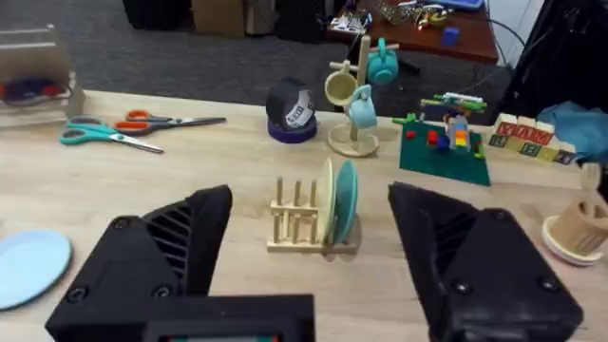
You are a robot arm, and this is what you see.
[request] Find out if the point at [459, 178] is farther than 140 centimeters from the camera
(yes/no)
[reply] No.
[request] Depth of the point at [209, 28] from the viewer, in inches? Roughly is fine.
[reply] Approximately 126 inches.
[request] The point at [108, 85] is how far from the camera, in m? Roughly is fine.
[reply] Approximately 2.46 meters.
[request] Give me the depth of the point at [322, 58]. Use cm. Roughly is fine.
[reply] Approximately 295 centimeters.
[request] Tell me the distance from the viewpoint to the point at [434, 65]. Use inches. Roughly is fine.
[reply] Approximately 116 inches.
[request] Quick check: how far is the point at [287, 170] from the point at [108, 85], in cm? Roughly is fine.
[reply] Approximately 238 centimeters.
